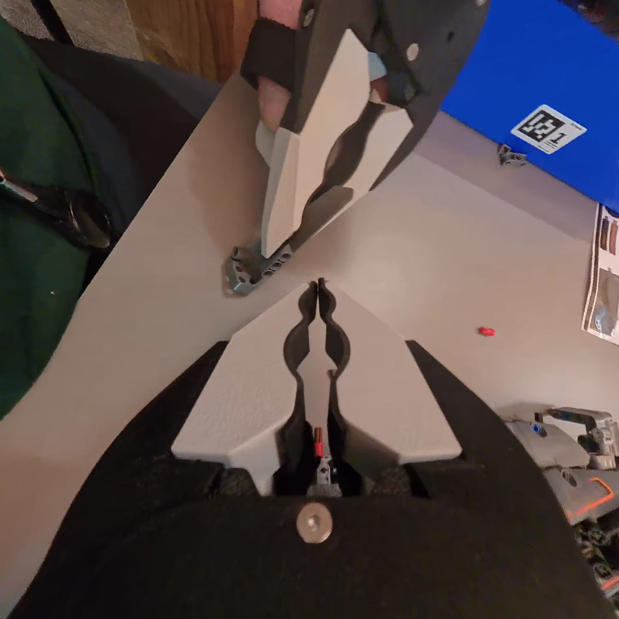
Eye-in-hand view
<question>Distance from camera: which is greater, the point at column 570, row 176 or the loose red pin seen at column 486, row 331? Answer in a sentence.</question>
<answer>Of the point at column 570, row 176 and the loose red pin seen at column 486, row 331, the more remote from the camera is the point at column 570, row 176.</answer>
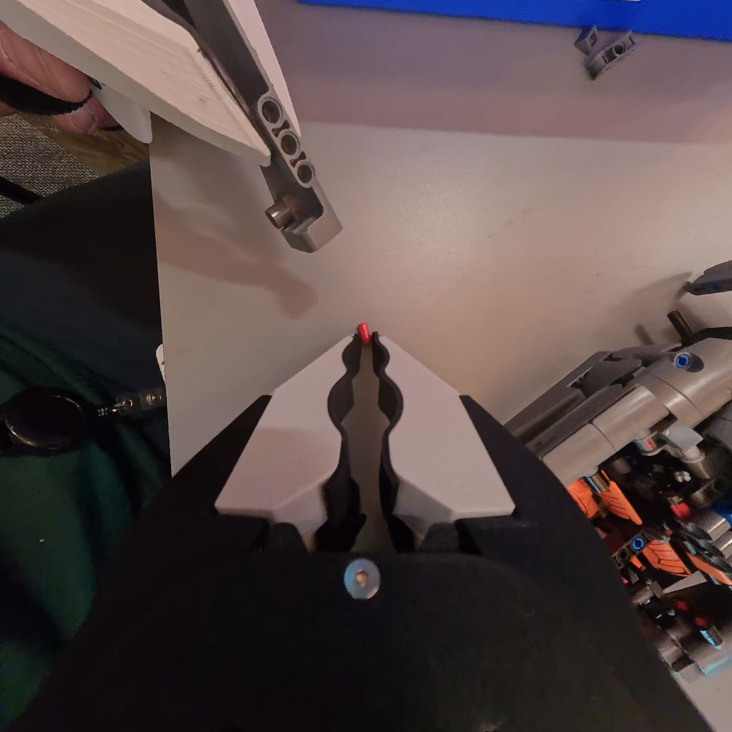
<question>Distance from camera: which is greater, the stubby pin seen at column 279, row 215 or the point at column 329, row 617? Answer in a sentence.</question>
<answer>Of the stubby pin seen at column 279, row 215 and the point at column 329, row 617, the more remote from the camera is the stubby pin seen at column 279, row 215.</answer>
